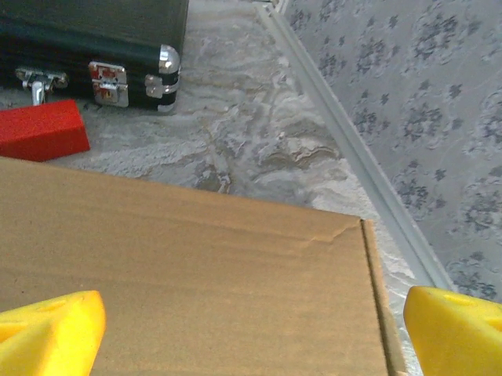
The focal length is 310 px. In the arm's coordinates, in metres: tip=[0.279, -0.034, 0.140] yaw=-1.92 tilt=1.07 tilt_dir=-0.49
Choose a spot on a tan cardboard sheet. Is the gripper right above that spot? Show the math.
Tan cardboard sheet: at (220, 285)
Going straight down, the gripper lands at: (220, 341)
Gap right in the picture ≈ -0.001 m
Gap up in the picture ≈ 0.028 m
Picture right, in the arm's axes = (cos(yaw), sin(yaw)) = (cos(-1.92), sin(-1.92)) = (-0.342, -0.940)
Picture up, in the arm's axes = (-sin(yaw), cos(yaw)) = (0.940, -0.342)
Move = gap right × picture right + gap up × picture up = -0.001 × (-0.342, -0.940) + 0.028 × (0.940, -0.342) = (0.027, -0.009) m
Target = tip + move = (0.279, -0.034) + (0.027, -0.009) = (0.306, -0.043) m
Distance to move = √(0.027² + (-0.009)²) = 0.028 m
Lined up (within 0.02 m)? 0.028 ≥ 0.02, so no
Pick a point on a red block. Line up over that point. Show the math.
Red block: at (37, 133)
Going straight down, the gripper lands at: (220, 341)
Gap right in the picture ≈ -0.133 m
Gap up in the picture ≈ 0.130 m
Picture right, in the arm's axes = (cos(yaw), sin(yaw)) = (cos(-1.92), sin(-1.92)) = (-0.342, -0.940)
Picture up, in the arm's axes = (-sin(yaw), cos(yaw)) = (0.940, -0.342)
Move = gap right × picture right + gap up × picture up = -0.133 × (-0.342, -0.940) + 0.130 × (0.940, -0.342) = (0.168, 0.081) m
Target = tip + move = (0.279, -0.034) + (0.168, 0.081) = (0.447, 0.047) m
Distance to move = √(0.168² + 0.081²) = 0.187 m
Already lined up (within 0.02 m)? 0.187 ≥ 0.02, so no
